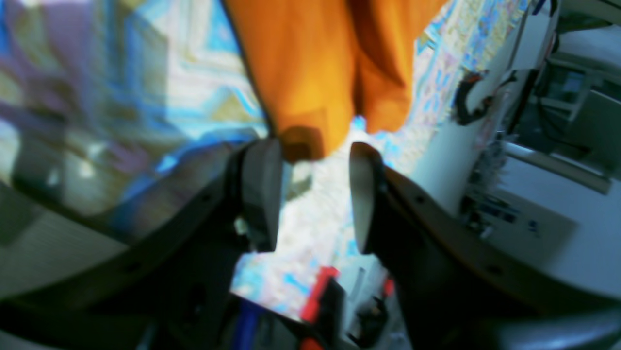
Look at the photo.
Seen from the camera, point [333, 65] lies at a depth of 12.7 cm.
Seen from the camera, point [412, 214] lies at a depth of 7.5 cm.
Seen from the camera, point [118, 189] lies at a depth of 9.3 cm.
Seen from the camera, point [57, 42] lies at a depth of 6.7 cm.
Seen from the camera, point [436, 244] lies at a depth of 6.5 cm.
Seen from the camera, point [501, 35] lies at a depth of 38.7 cm.
